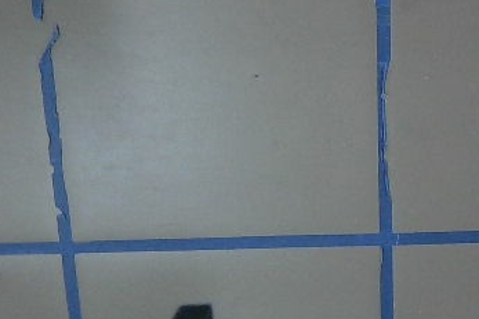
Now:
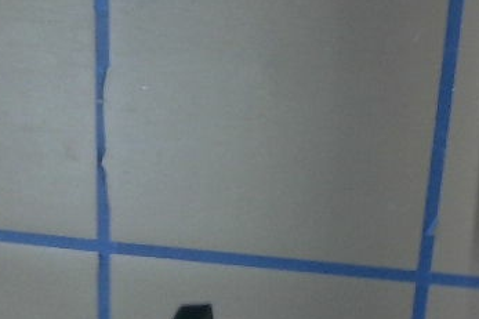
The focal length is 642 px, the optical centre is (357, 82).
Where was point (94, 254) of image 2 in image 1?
[377, 248]
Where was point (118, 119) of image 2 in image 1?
[399, 111]
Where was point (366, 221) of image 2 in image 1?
out of view
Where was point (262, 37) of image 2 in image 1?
out of view
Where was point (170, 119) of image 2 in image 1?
[450, 105]
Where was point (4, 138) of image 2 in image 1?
[286, 144]
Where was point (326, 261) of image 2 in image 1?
out of view
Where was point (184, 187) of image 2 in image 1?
[464, 170]
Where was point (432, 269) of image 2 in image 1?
out of view
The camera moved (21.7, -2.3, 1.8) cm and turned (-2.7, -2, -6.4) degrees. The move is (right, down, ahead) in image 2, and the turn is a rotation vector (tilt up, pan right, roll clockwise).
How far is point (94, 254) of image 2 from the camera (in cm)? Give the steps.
Match in image 1: (377, 248)
Lens distortion: small
With the camera's turn undone = (377, 248) rotated by (2.7, 2, 6.4) degrees = (382, 219)
Disparity in x = 382 − 94 = 288 px
Pixels from centre = 382 − 357 = 25 px
Depth = (focal length × move right − pixels from centre × move ahead) / disparity = (642 × 21.7 − 25 × 1.8) / 288 = (13931.4 − 45) / 288 = 13886.4 / 288 = 48.2 cm
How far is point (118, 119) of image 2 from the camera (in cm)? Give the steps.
Match in image 1: (399, 111)
Lens distortion: small
With the camera's turn undone = (399, 111) rotated by (2.7, 2, 6.4) degrees = (420, 87)
Disparity in x = 420 − 118 = 302 px
Pixels from centre = 420 − 357 = 63 px
Depth = (focal length × move right − pixels from centre × move ahead) / disparity = (642 × 21.7 − 63 × 1.8) / 302 = (13931.4 − 113.4) / 302 = 13818 / 302 = 45.8 cm
